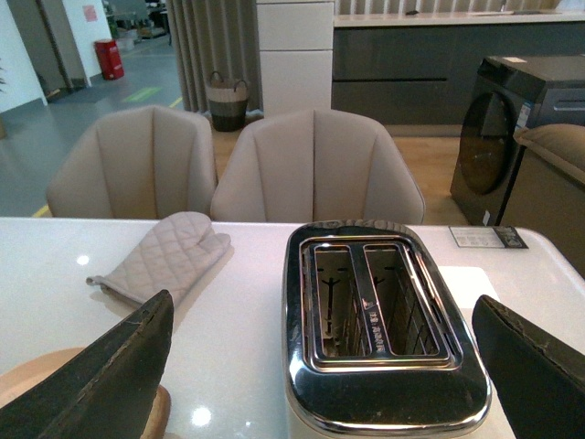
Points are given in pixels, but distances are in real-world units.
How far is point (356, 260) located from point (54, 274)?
0.569 meters

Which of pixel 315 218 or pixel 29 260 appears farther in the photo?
pixel 315 218

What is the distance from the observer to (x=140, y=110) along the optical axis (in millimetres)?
980

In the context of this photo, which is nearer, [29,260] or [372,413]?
[372,413]

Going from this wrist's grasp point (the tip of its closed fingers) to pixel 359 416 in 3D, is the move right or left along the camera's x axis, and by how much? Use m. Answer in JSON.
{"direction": "right", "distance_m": 0.037}

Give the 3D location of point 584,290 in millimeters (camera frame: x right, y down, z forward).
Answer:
(494, 113, 609)

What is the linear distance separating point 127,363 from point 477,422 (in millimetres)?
248

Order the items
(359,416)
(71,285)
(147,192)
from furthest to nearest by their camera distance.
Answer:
(147,192) → (71,285) → (359,416)

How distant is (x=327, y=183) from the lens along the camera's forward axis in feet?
3.001

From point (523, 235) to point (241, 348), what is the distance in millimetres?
610

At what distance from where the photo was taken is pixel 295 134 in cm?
89.7

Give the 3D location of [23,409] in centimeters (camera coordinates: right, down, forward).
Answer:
(-4.5, 3.1, 6.0)

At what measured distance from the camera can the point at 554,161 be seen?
133.2 centimetres

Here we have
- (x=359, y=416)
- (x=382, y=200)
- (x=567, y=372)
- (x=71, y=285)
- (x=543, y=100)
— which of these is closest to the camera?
(x=567, y=372)

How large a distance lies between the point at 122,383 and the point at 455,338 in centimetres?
28.0

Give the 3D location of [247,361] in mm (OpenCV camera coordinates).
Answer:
(-62, 190, 498)

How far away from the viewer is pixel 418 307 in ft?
1.115

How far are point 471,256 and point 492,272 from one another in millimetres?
49

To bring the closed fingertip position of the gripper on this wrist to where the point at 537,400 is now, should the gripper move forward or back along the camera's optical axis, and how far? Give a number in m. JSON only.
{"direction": "back", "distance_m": 0.023}

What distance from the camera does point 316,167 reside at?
2.998 feet

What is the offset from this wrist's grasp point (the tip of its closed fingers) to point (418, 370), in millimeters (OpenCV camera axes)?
(84, 86, 165)

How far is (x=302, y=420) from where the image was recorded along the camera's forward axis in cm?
25.0

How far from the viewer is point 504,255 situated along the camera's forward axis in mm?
689

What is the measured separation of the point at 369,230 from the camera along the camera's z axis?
41.6 cm

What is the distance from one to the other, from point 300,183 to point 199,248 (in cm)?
34.2

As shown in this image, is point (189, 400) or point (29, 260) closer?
point (189, 400)

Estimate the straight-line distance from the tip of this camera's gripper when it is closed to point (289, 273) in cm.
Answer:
26.8
